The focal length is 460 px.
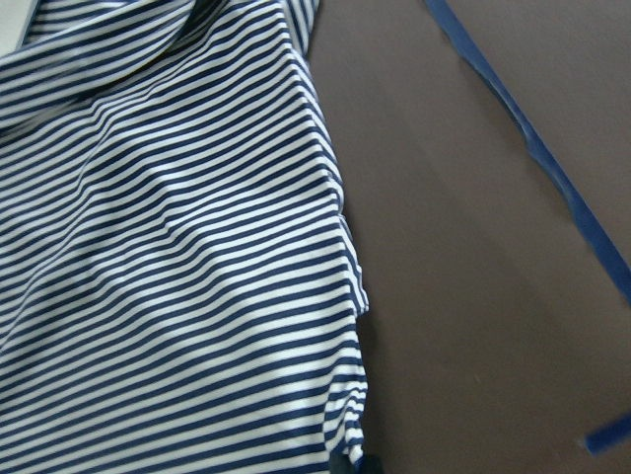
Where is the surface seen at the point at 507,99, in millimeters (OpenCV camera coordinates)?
(100, -71, 239)

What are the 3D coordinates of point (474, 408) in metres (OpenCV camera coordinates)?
(0.081, 0.089, 0.235)

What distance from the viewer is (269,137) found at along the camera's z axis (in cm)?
25.8

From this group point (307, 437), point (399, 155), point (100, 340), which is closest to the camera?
point (307, 437)

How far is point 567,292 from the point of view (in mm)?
232

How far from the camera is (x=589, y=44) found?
0.236 meters

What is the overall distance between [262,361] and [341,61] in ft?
0.544

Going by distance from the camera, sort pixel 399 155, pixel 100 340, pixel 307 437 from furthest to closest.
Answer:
pixel 100 340 > pixel 399 155 > pixel 307 437

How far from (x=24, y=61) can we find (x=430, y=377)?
0.298 m

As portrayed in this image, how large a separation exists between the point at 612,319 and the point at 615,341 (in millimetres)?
11

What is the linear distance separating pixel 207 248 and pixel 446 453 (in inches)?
6.58

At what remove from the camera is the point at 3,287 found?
28.5 cm

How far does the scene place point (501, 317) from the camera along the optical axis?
23.5 centimetres

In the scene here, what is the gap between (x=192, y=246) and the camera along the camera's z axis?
10.20 inches

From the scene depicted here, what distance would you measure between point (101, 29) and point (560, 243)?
28.7 cm

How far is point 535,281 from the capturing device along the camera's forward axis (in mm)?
234

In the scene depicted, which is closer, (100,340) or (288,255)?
(288,255)

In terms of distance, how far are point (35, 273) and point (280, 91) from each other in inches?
7.40

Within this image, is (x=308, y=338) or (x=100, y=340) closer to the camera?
(x=308, y=338)

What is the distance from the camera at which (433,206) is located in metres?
0.241

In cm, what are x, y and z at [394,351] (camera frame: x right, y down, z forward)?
(4.1, 6.1, 24.0)

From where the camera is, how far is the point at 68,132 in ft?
0.939

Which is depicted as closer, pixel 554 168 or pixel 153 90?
pixel 554 168
